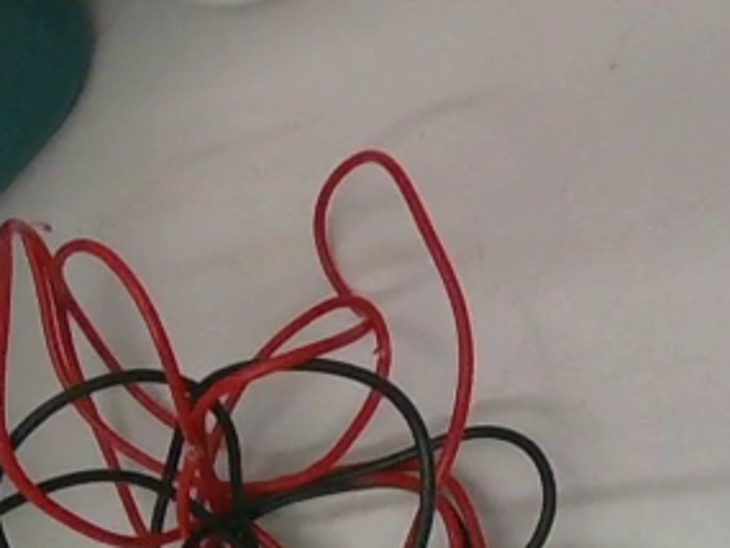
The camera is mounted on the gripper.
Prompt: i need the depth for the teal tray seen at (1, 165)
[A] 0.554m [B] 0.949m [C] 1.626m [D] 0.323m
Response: D

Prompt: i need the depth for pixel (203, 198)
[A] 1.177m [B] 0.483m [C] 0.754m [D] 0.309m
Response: D

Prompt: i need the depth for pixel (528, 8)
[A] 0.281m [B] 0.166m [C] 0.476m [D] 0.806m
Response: A

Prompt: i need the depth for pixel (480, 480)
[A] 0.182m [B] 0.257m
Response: B

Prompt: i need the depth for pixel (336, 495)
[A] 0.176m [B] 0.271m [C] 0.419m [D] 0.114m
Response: B

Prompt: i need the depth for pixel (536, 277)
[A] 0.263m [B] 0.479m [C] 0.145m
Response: A

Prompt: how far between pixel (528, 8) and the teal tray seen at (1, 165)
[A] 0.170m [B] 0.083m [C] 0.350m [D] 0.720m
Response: A

